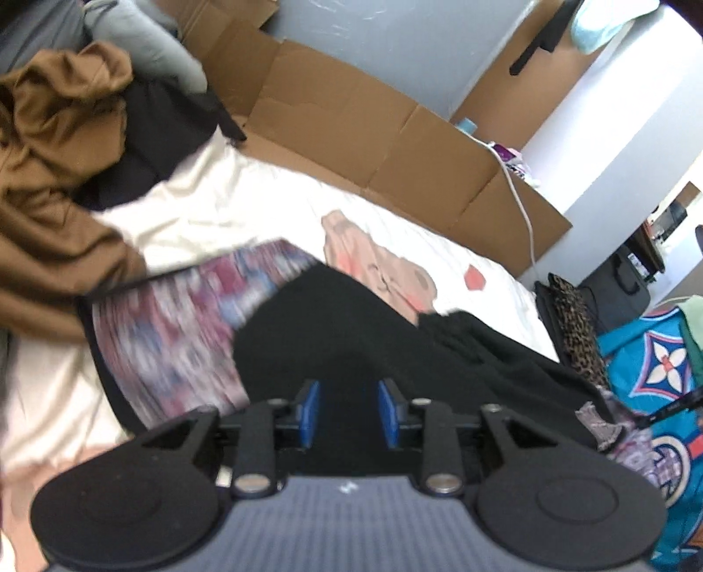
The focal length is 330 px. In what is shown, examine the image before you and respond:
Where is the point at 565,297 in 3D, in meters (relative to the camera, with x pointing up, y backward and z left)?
(0.026, -0.597, -0.475)

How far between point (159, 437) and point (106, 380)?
6.32 inches

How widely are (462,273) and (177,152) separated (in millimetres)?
495

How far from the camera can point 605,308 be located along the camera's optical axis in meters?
0.834

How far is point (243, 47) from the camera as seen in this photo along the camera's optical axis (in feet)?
1.395

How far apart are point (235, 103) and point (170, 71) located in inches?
10.24

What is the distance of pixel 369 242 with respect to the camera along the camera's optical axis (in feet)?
1.527

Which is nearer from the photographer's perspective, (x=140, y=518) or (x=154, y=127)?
(x=140, y=518)

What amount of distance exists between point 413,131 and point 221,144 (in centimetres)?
35.0

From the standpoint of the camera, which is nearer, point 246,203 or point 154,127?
point 154,127

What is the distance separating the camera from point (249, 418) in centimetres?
8.7

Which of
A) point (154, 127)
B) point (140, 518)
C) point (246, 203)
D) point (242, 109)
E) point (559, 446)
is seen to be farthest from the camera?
point (242, 109)

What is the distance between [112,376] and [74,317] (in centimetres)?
5.4

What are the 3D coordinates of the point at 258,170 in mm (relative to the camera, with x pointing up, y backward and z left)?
(212, -450, 138)

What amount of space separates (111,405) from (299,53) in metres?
0.605

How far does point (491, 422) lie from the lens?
0.270ft

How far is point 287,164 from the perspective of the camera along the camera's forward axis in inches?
21.58

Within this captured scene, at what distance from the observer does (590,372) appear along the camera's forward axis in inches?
19.91

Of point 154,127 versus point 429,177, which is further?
point 429,177

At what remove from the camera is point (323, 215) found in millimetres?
453

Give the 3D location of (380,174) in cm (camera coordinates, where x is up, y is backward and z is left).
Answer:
(26.8, -60.7, -6.4)

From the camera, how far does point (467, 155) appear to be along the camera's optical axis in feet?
1.801

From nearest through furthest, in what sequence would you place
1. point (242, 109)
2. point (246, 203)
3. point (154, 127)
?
1. point (154, 127)
2. point (246, 203)
3. point (242, 109)
